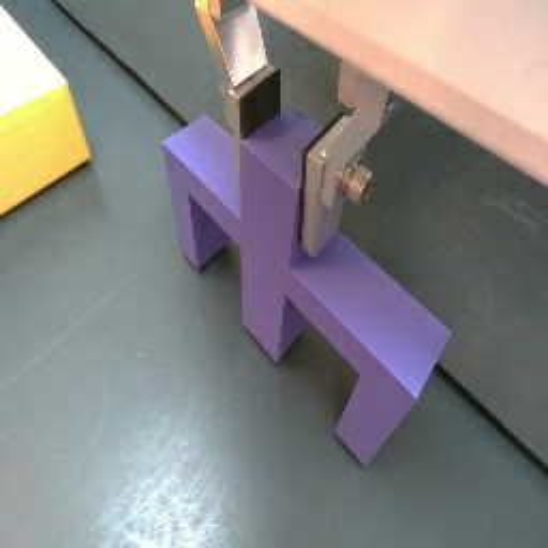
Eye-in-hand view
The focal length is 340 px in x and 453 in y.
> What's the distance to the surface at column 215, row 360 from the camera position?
20.3 centimeters.
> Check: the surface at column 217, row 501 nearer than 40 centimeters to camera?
Yes.
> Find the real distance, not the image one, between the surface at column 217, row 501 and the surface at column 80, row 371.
9.8 centimeters.
